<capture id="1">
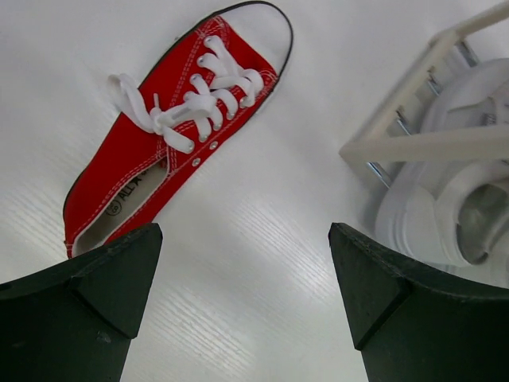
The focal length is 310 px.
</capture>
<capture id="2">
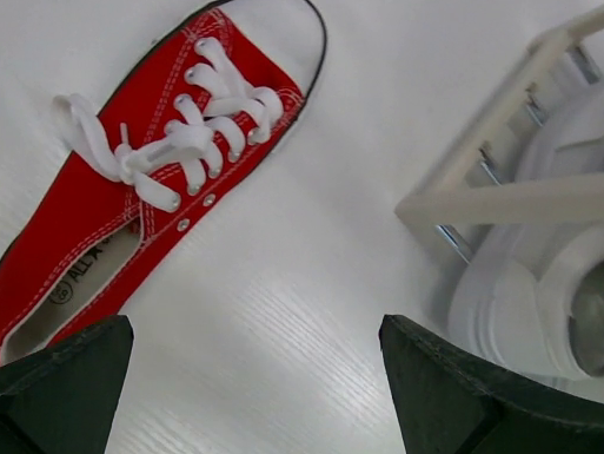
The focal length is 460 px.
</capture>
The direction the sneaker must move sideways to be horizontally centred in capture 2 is left.
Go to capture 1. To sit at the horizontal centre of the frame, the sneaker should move left.
